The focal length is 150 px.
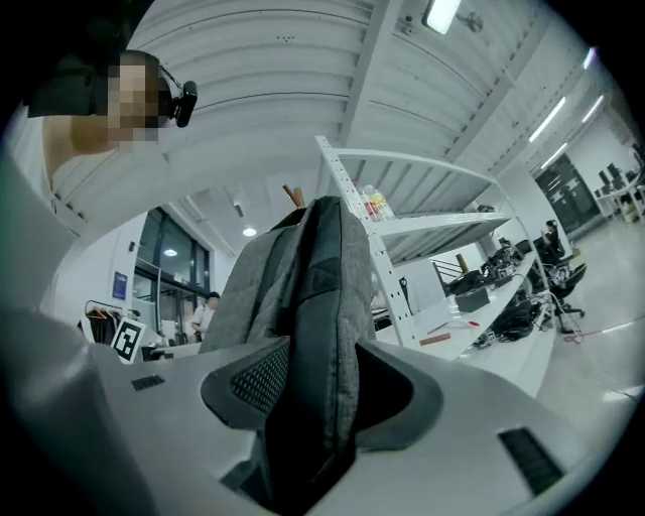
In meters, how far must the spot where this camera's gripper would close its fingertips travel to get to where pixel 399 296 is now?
0.327

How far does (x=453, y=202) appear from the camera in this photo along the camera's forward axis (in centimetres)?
125.7

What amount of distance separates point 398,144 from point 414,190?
1156 millimetres

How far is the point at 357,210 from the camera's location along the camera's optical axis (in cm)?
46.4

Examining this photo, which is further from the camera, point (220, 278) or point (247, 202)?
point (220, 278)

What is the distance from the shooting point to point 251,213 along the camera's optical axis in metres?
3.670

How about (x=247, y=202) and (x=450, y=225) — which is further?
(x=247, y=202)

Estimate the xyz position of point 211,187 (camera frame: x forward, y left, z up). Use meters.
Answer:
(1.244, 1.134, 0.733)

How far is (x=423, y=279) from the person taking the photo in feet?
12.068

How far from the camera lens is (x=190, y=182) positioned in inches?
43.55

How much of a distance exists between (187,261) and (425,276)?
22.721 feet

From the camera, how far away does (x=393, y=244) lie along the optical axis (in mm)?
639

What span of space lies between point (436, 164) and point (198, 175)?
1930mm

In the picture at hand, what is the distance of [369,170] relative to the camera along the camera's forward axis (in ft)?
2.390

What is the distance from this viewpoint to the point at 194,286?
393.2cm

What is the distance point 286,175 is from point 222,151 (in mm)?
1393

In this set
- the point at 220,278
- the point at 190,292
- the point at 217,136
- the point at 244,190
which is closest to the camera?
the point at 217,136

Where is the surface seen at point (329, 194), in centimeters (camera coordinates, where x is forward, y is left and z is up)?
(82.0, -3.1, 37.8)

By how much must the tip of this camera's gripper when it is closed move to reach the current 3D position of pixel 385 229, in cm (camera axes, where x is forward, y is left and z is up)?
(34.0, -19.8, 15.0)

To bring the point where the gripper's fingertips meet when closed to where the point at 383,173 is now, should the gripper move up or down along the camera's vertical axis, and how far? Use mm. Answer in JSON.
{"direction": "up", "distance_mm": 550}

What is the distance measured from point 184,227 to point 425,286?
6.659 meters

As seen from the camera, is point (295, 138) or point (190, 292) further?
point (190, 292)

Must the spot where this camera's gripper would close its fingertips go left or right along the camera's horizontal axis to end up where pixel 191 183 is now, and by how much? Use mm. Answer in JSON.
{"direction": "left", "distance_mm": 1277}

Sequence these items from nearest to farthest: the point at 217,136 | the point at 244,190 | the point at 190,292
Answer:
the point at 217,136
the point at 244,190
the point at 190,292

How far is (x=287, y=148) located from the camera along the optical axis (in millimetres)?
1281

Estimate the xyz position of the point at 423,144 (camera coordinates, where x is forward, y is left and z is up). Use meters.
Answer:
(1.577, -1.385, 1.607)

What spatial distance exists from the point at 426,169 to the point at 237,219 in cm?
440.5
